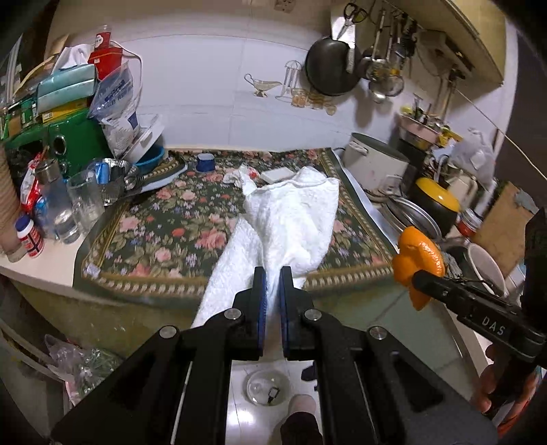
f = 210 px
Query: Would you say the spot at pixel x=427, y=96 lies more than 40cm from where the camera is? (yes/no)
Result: yes
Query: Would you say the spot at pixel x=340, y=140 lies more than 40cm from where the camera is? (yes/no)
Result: yes
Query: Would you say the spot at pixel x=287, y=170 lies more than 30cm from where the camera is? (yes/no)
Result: yes
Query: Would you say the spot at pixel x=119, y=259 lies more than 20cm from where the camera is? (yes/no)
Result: yes
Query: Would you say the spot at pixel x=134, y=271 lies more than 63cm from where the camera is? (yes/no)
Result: no
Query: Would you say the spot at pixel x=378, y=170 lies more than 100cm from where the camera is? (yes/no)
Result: no
